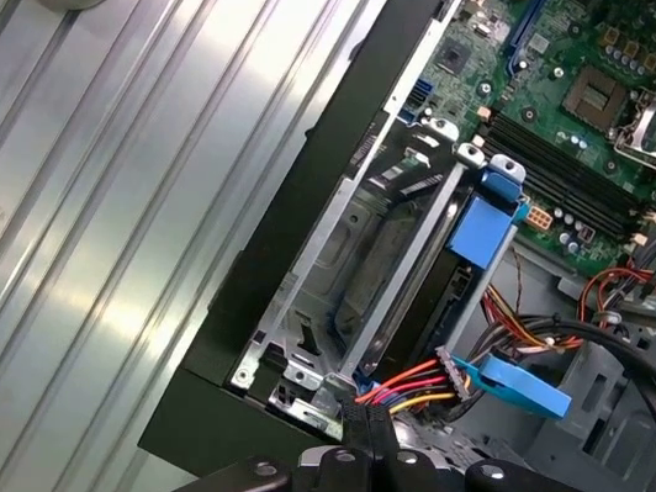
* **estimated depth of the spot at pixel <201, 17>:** 35.7 cm
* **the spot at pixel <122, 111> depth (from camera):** 35.3 cm
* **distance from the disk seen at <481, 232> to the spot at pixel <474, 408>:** 21.0 cm
